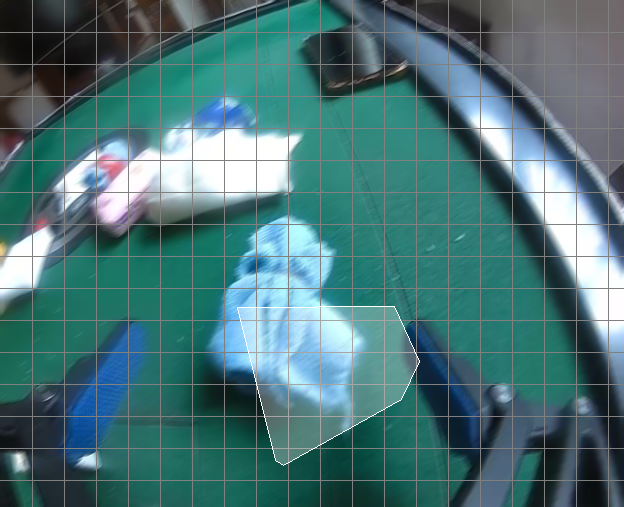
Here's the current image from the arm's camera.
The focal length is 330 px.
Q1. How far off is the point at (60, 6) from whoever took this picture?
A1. 130.8cm

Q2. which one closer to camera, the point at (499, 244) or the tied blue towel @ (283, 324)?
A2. the tied blue towel @ (283, 324)

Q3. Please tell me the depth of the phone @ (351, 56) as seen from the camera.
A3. 29.4cm

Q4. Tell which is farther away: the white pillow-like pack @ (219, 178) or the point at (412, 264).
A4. the white pillow-like pack @ (219, 178)

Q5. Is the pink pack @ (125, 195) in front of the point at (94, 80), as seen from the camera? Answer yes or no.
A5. yes

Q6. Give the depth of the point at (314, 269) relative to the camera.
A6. 14.1cm

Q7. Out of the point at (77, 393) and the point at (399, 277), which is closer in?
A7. the point at (77, 393)

